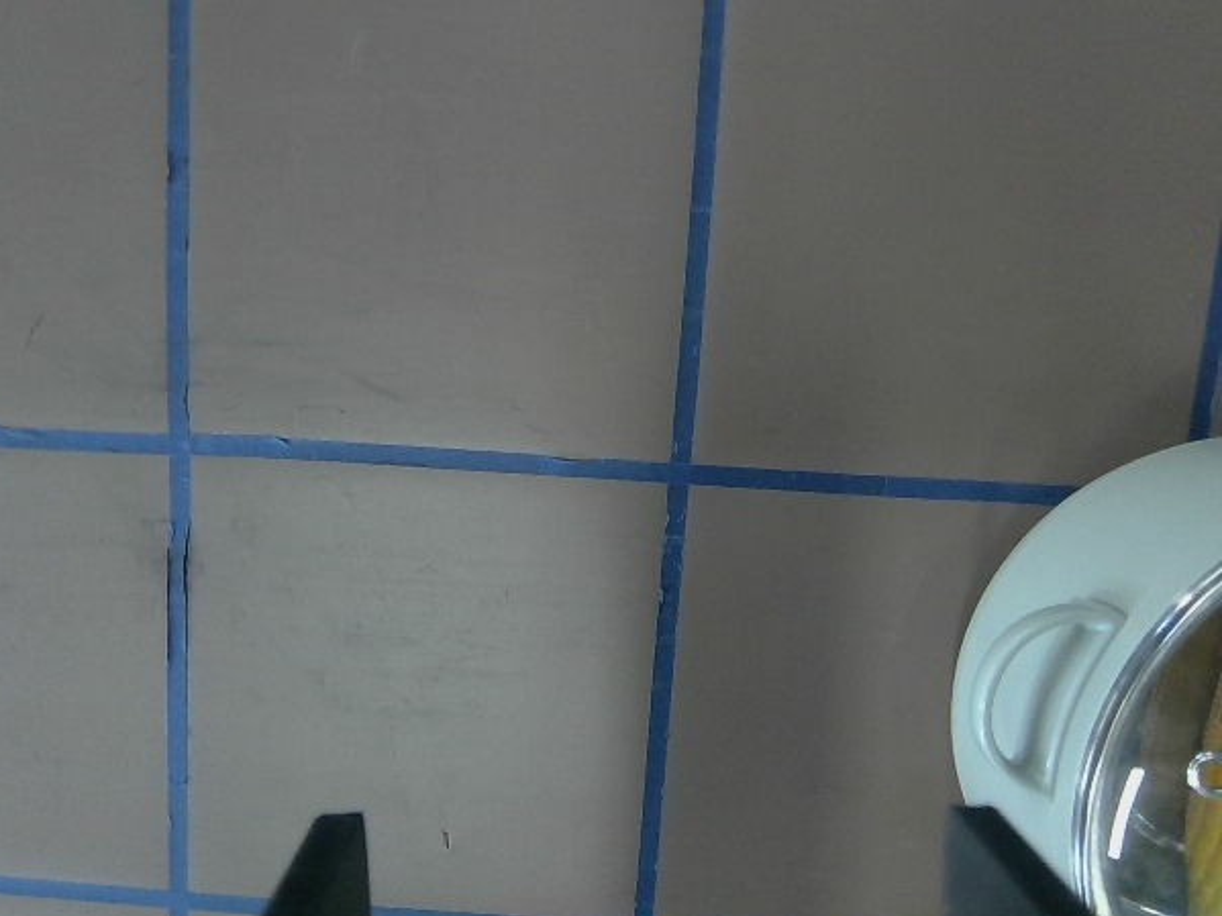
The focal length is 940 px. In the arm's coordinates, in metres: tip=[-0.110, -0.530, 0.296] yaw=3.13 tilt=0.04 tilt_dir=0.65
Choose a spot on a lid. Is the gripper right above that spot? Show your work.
Lid: at (1169, 892)
Where the gripper would land: (622, 531)
Error right in the image ≈ 0.215 m
Error up in the image ≈ -0.129 m
Image right, in the arm's axes = (cos(yaw), sin(yaw)) = (cos(3.13), sin(3.13)) = (-1.000, 0.012)
Image up, in the arm's axes = (-sin(yaw), cos(yaw)) = (-0.012, -1.000)
Move = error right × image right + error up × image up = 0.215 × (-1.000, 0.012) + (-0.129) × (-0.012, -1.000) = (-0.213, 0.132) m
Target = tip + move = (-0.110, -0.530) + (-0.213, 0.132) = (-0.323, -0.398) m
Distance to move = √((-0.213)² + 0.132²) = 0.251 m
Lined up (within 0.02 m)? 0.251 ≥ 0.02, so no
